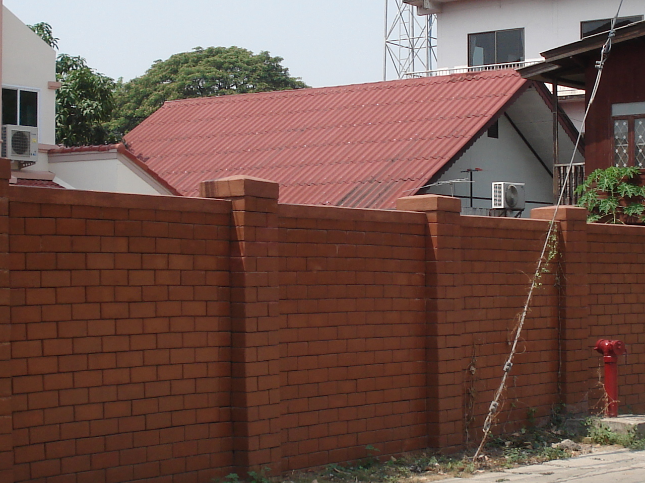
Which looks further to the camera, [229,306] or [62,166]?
[62,166]

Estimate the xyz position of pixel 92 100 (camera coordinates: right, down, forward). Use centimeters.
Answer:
(-686, -423, 3638)

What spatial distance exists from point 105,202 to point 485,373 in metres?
5.42

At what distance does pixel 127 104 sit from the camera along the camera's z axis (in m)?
64.4

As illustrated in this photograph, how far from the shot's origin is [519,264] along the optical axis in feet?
44.4

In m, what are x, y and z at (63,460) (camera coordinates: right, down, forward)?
(-1.89, 1.60, 8.85)

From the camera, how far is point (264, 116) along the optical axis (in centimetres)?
3178

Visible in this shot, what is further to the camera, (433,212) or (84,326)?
(433,212)

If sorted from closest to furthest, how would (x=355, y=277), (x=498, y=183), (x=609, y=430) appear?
1. (x=355, y=277)
2. (x=609, y=430)
3. (x=498, y=183)

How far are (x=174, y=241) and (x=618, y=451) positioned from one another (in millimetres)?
6267

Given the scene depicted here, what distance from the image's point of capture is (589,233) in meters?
14.8

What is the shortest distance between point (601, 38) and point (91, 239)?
22.0m

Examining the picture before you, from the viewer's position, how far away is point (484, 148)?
28.4 m

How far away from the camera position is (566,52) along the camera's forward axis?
95.5 feet

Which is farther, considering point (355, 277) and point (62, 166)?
point (62, 166)

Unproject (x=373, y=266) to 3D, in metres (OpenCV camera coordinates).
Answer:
(0.49, 0.25, 11.56)

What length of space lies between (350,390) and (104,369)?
2.94 m

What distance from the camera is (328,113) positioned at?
100 feet

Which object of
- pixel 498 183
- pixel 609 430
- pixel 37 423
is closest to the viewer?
pixel 37 423

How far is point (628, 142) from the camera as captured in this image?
30.4 m

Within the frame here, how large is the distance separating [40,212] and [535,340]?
6880mm

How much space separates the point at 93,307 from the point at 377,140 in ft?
62.6

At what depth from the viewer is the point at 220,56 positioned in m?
66.0
